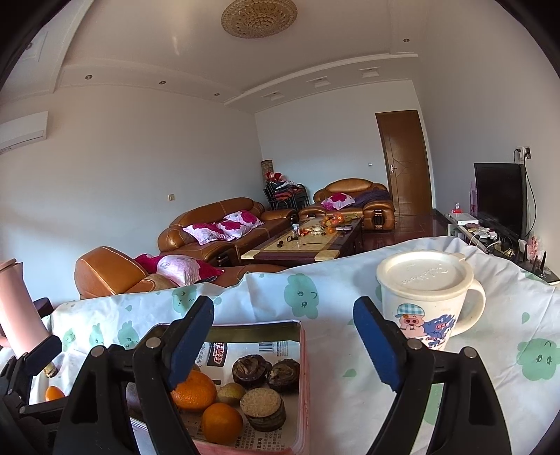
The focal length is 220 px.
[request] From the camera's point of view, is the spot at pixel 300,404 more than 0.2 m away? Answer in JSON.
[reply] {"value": false}
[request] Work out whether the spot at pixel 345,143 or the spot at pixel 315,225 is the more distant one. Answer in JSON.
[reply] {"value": "spot at pixel 345,143"}
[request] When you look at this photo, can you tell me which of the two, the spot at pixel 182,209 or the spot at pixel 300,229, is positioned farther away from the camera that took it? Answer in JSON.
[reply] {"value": "spot at pixel 182,209"}
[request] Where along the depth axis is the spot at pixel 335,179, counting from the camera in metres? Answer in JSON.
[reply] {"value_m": 4.11}
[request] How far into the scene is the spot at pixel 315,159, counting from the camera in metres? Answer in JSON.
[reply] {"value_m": 4.16}
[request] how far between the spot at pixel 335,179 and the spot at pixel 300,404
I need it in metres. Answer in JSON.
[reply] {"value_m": 4.35}
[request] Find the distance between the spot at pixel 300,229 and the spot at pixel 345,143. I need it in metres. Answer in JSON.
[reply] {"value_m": 2.72}
